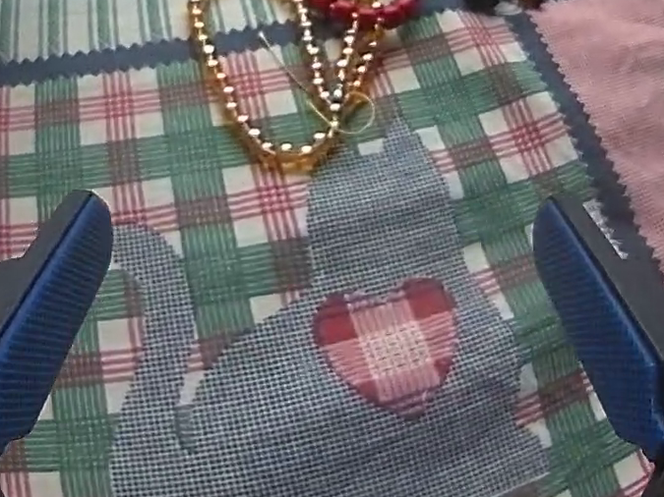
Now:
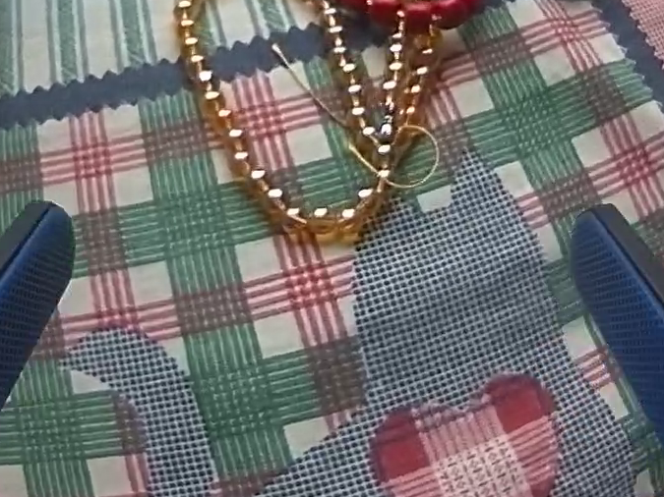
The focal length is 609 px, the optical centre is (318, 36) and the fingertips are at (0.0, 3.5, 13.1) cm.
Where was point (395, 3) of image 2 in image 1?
[351, 8]
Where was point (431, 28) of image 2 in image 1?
[376, 28]
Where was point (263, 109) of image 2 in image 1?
[249, 76]
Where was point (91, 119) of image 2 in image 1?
[120, 76]
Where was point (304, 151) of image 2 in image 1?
[277, 107]
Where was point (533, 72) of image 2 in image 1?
[452, 64]
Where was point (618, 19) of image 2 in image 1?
[525, 31]
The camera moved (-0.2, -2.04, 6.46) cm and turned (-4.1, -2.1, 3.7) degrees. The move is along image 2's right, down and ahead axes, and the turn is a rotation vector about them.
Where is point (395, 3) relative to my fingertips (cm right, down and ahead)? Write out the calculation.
In image 1: (351, 8)
Lens distortion: small
With the camera's turn undone = (351, 8) rotated by (4.1, 2.1, -3.7) degrees = (370, -39)
Shift in y = -39 - 3 = -42 px
Pixels from centre = -39 - 36 = -75 px
Depth = (focal length * move down - pixels from centre * move ahead) / shift = (609 * (-2.04) - (-75) * 6.46) / (-42) = (-1242.36 - (-484.5)) / (-42) = -757.86 / (-42) = 18.0 cm
Right of the camera = (x - centre x) * depth / focal length = (395 - 318) * 18.0 / 609 = 2.3 cm
Down from the camera = (y - centre y) * depth / focal length = (3 - 36) * 18.0 / 609 = -1.0 cm
Offset = (right, down, depth) - fingertips = (2.3, -1.0, 18.0) - (0.0, 3.5, 13.1) = (2.3, -4.5, 4.9) cm
Between the fingers? no
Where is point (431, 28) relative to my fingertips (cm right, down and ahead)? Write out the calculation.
In image 1: (376, 28)
Lens distortion: small
With the camera's turn undone = (376, 28) rotated by (4.1, 2.1, -3.7) degrees = (397, -20)
Shift in y = -20 - 28 = -48 px
Pixels from centre = -20 - 36 = -56 px
Depth = (focal length * move down - pixels from centre * move ahead) / shift = (609 * (-2.04) - (-56) * 6.46) / (-48) = (-1242.36 - (-361.76)) / (-48) = -880.6 / (-48) = 18.3 cm
Right of the camera = (x - centre x) * depth / focal length = (431 - 318) * 18.3 / 609 = 3.4 cm
Down from the camera = (y - centre y) * depth / focal length = (28 - 36) * 18.3 / 609 = -0.2 cm
Offset = (right, down, depth) - fingertips = (3.4, -0.2, 18.3) - (0.0, 3.5, 13.1) = (3.4, -3.7, 5.2) cm
Between the fingers? no
